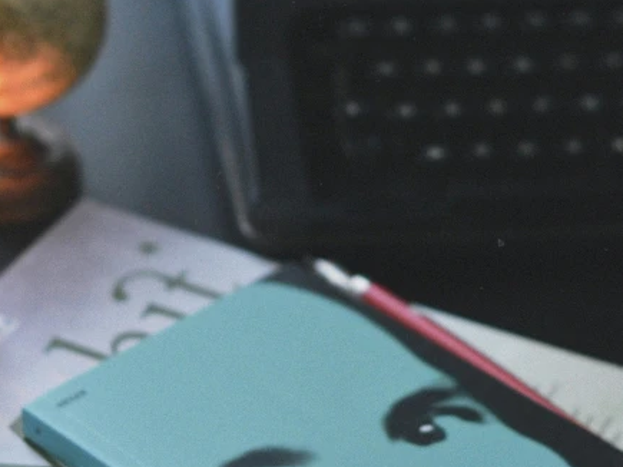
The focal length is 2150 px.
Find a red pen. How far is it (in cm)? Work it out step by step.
Pixel: (423, 325)
Edges: (311, 262), (569, 417)
Size in the image = √((569 - 311)² + (417 - 262)²) = 301 px
Actual size ≈ 11.0 cm
Depth = focal length · actual size / size in the image = 2150 · 11.0 / 301 = 78.6 cm
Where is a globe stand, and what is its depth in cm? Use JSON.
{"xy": [9, 168], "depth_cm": 84.8}
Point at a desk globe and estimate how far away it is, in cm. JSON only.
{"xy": [5, 55], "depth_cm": 79.8}
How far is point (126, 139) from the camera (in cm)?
90.2
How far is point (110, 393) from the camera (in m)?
0.725
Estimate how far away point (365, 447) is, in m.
0.709
